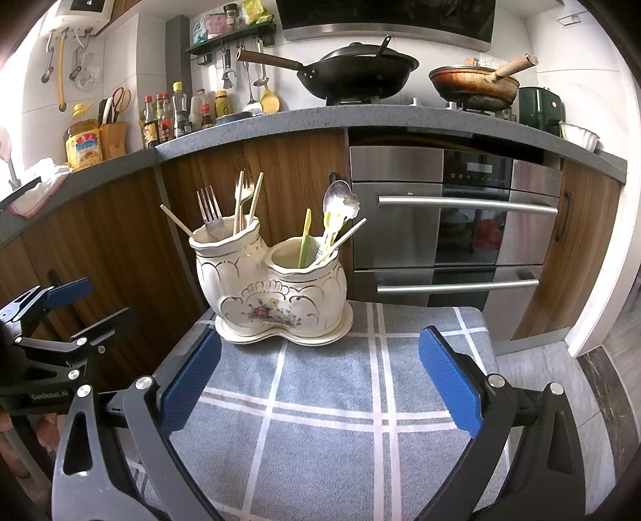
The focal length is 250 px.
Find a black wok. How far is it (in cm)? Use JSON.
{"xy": [355, 73], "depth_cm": 50.3}
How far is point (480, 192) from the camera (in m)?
0.456
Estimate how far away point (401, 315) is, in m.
0.332
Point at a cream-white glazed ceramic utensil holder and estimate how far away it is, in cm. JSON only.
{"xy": [252, 284], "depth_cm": 25.6}
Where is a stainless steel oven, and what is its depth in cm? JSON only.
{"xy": [459, 227], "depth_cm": 50.6}
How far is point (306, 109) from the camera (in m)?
0.401
